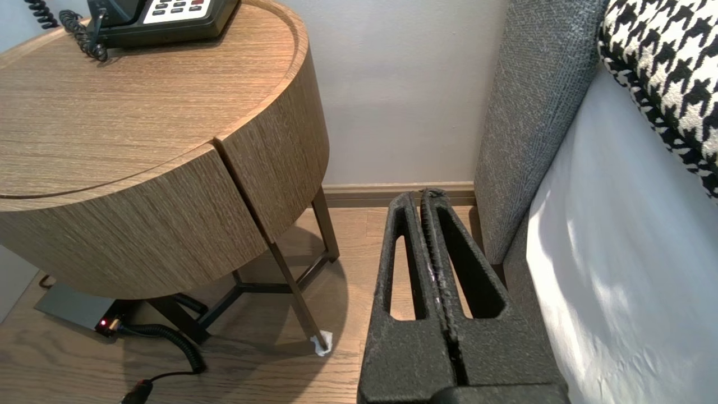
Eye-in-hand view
(1) Can you tell how far the surface at (608, 321) is from the camera in cm? Digits only.
Solution: 33.3
(2) I want to know how far the surface at (344, 262) is from the camera. Answer in cm. Digits only.
Solution: 92.0
(3) Compared with the surface at (693, 346), is the surface at (179, 284) closer to the camera? Write 1 for yes and 0 for no.
Solution: 0
(4) Compared with the surface at (690, 352), is the surface at (262, 64) closer to the camera? Write 1 for yes and 0 for no.
Solution: 0
(5) In this photo, does the surface at (473, 73) lie less than 47cm from the point the shot was taken from? Write 1 for yes and 0 for no.
Solution: 0
(6) Say how far the surface at (473, 73) is from the surface at (608, 321). Answer in cm. Digits only.
Solution: 44.3
